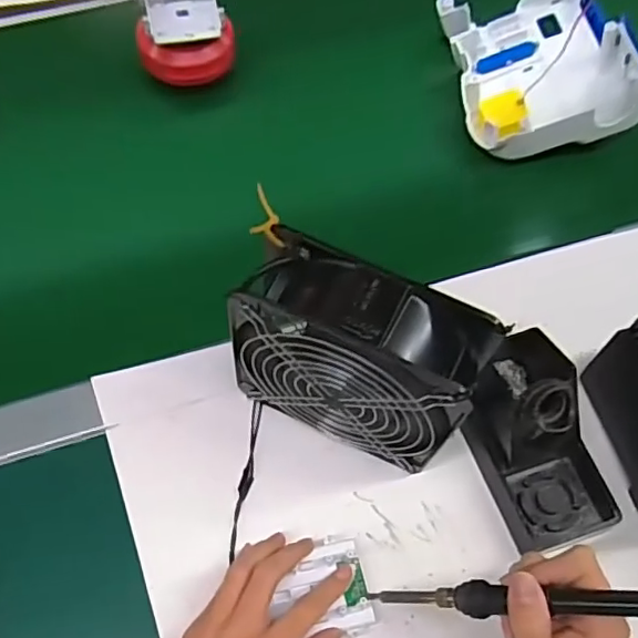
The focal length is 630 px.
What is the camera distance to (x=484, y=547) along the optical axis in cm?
43.6

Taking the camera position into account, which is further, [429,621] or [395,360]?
[429,621]

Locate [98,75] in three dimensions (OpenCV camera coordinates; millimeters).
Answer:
(-219, -227, 684)

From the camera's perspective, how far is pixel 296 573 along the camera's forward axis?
0.41 metres

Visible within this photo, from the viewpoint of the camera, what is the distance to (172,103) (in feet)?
2.35

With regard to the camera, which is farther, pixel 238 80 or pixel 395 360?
pixel 238 80

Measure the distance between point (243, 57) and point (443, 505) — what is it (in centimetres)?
51.8

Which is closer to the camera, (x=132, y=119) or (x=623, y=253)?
(x=623, y=253)

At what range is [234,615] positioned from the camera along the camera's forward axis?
13.95 inches

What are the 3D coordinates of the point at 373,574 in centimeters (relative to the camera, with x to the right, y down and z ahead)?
(3.9, 18.1, 42.0)

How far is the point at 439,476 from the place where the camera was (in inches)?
18.33

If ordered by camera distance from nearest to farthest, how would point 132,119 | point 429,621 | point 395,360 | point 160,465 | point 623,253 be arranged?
point 395,360 < point 429,621 < point 160,465 < point 623,253 < point 132,119

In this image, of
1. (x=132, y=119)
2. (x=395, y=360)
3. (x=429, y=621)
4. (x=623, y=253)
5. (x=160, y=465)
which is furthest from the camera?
(x=132, y=119)

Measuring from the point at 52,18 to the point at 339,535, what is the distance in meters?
0.55

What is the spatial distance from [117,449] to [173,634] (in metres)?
0.14

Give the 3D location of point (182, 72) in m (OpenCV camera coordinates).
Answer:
(-0.125, -0.211, 0.630)

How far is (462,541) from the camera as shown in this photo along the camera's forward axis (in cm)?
44.0

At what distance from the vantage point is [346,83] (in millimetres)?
783

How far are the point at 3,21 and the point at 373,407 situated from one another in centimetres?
52.9

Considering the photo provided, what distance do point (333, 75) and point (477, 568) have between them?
56.6 cm

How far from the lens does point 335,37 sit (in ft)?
2.51

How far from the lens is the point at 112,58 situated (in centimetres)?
68.4

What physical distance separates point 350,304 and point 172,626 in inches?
9.57
